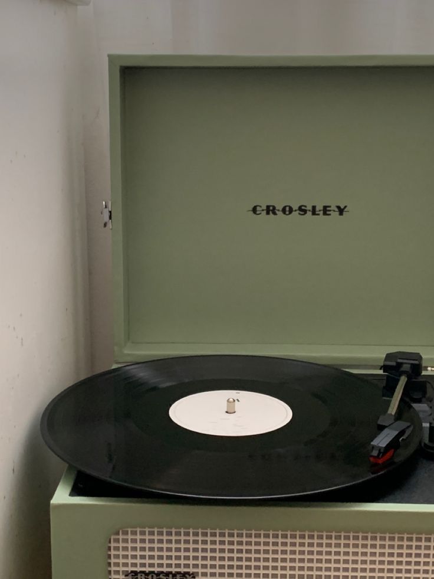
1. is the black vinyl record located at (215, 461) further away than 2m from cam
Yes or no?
No.
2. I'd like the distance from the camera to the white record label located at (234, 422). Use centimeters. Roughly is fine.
Looks like 80cm.
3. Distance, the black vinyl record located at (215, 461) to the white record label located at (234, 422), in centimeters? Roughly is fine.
roughly 8cm
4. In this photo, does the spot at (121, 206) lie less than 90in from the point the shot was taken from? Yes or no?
Yes.
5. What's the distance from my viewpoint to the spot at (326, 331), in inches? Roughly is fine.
The camera is 39in from the spot at (326, 331).
